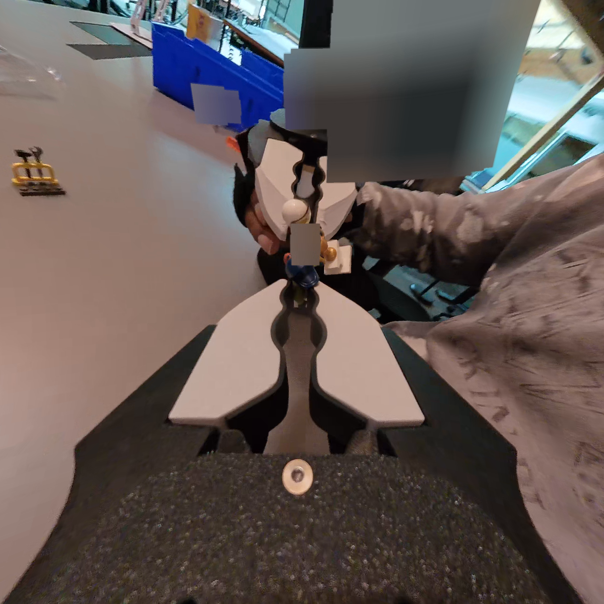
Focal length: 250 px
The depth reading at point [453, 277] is 38.5 centimetres.
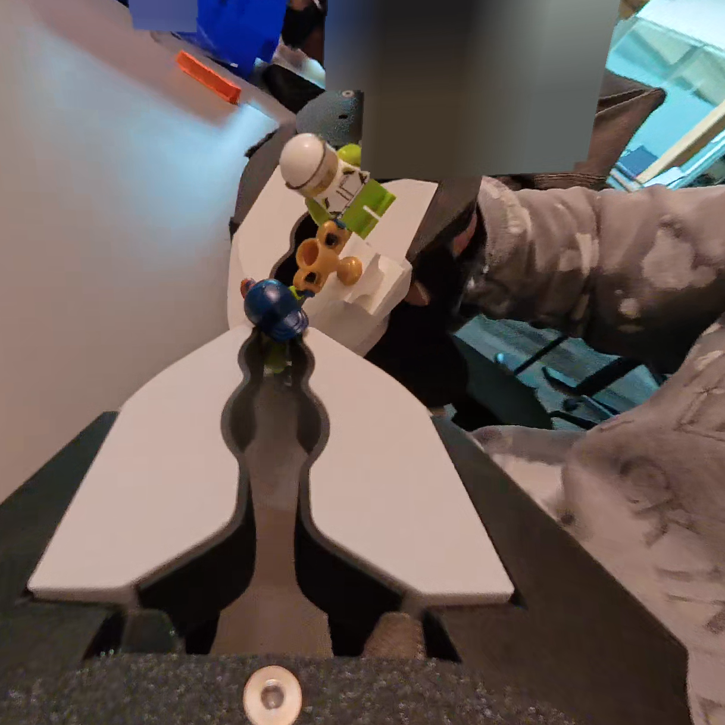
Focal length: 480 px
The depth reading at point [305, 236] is 18.2 centimetres.
